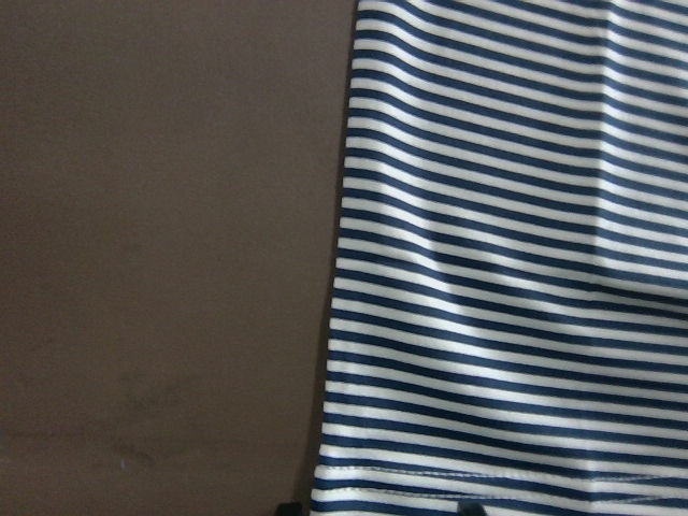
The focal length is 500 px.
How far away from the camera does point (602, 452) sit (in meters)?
0.167

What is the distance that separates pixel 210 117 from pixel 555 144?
11.4 centimetres

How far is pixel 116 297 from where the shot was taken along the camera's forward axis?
15.7 centimetres

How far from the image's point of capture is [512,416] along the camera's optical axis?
0.541 feet

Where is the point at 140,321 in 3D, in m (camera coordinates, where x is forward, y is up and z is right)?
(0.157, -0.019, -0.064)

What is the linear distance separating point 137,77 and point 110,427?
0.110 meters

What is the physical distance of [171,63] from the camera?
158 millimetres

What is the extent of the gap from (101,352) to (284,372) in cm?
5.7

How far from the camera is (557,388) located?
16.7cm

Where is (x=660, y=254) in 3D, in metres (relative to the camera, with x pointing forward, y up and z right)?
(0.170, 0.002, 0.108)

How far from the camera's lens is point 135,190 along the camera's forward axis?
0.157 metres

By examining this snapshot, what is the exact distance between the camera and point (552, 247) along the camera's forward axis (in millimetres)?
168

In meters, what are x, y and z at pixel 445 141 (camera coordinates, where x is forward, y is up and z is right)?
(0.166, 0.040, 0.033)

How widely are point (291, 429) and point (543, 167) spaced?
120mm

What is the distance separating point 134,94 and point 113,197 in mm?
33

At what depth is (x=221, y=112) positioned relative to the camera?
15.9 centimetres

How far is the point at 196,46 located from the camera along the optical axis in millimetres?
159

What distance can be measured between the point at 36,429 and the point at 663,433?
204 mm
